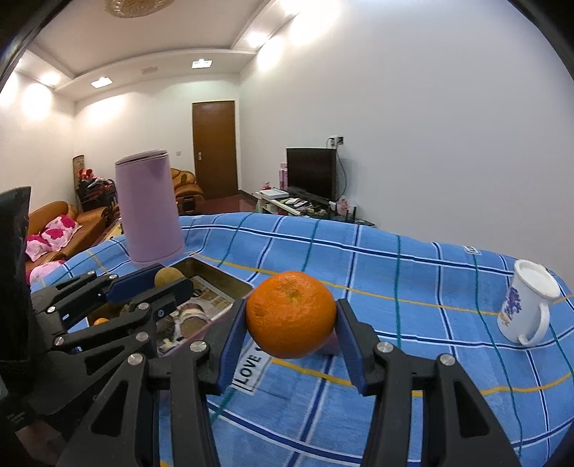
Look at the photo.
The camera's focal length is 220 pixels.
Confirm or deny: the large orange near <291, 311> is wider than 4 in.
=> no
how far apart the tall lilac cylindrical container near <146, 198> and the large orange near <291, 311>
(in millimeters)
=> They're about 390 mm apart.
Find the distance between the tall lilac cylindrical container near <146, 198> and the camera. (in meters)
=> The depth is 0.347 m.
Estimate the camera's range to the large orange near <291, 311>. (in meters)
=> Maybe 0.097 m.
